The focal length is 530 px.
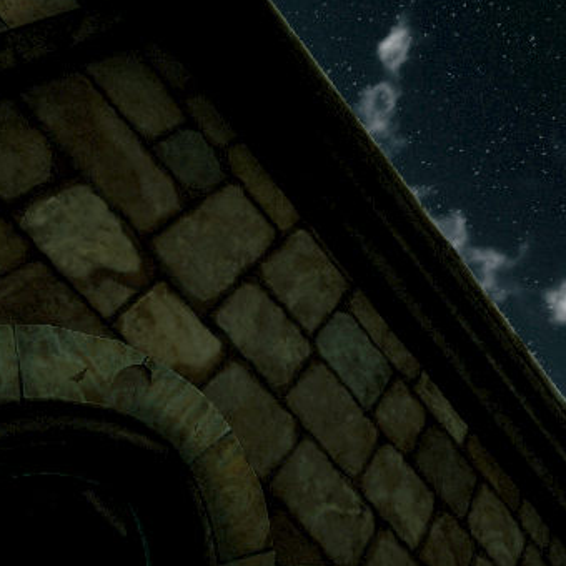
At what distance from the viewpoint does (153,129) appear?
2.04 meters

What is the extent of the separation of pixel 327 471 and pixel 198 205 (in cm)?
112

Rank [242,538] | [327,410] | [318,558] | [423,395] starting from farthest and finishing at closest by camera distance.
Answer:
[423,395] → [327,410] → [318,558] → [242,538]

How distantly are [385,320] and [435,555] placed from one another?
1011 mm

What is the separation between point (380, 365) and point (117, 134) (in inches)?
55.8

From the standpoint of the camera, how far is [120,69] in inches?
80.8

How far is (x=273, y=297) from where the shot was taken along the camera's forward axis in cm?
212

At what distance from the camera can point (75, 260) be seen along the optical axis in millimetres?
1672

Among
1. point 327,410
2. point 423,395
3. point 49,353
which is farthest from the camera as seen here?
point 423,395

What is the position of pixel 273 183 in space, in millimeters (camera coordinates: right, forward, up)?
(-42, 2338, 424)

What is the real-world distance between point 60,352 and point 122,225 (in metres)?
0.49

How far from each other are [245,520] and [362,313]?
1.05 m

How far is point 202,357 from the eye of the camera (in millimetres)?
1814

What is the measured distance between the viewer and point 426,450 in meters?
2.32

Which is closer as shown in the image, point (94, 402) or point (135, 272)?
point (94, 402)

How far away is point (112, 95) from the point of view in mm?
1981

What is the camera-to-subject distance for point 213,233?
80.3 inches

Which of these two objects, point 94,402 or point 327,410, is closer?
point 94,402

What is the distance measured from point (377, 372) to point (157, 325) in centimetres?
103

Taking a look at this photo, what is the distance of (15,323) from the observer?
4.89 ft

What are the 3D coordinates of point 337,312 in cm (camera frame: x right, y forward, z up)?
(23, 230, -13)

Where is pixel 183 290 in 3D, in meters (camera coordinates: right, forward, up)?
(-0.35, 1.87, -0.03)

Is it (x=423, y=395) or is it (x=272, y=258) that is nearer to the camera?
(x=272, y=258)
